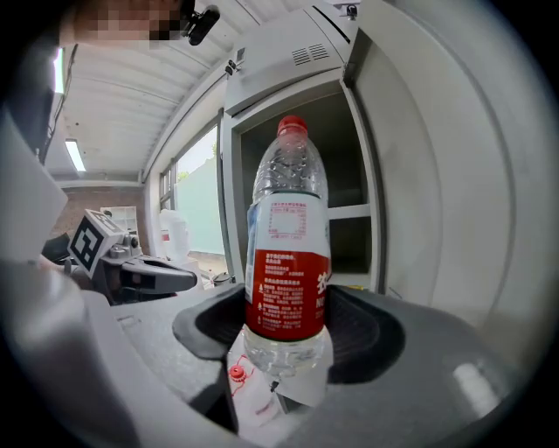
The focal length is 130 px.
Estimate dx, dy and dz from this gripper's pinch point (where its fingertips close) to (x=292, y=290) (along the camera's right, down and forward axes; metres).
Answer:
(0.013, -0.014, -0.039)

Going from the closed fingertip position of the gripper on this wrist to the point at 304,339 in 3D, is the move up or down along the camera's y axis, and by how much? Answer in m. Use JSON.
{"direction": "down", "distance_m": 0.019}

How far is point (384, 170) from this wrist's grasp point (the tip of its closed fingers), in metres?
0.176

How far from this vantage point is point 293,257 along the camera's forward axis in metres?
0.071

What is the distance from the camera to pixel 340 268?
44.7 centimetres

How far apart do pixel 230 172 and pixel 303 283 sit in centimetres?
26.9

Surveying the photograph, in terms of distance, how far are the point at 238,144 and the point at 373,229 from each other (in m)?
0.312

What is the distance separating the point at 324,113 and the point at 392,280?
360 mm

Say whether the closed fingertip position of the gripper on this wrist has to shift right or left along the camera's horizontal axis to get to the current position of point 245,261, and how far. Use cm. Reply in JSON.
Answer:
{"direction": "left", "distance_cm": 7.1}

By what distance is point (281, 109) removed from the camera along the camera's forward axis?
218 mm

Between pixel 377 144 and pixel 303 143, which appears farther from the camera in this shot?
pixel 377 144

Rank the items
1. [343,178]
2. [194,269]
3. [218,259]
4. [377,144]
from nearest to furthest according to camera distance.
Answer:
[377,144] < [343,178] < [194,269] < [218,259]

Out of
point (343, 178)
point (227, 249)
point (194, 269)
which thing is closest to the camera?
point (343, 178)

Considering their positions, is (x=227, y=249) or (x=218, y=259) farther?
(x=218, y=259)

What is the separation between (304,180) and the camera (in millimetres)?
86

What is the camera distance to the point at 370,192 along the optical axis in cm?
14.6

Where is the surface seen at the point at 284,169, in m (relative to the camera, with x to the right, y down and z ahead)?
(0.002, -0.036, 0.090)

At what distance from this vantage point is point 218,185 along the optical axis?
4.357ft

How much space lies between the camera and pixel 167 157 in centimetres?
205.3

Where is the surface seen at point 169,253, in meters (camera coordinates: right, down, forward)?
(-1.018, 0.301, 0.977)

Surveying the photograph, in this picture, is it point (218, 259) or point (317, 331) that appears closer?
point (317, 331)

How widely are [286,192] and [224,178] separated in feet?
0.803

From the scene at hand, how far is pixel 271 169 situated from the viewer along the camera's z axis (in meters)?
0.093

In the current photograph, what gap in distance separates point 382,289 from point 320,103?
0.362m

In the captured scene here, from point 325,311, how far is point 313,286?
0.034 meters

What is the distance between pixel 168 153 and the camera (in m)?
1.921

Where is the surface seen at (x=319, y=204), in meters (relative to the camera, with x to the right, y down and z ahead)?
(0.024, -0.010, 0.081)
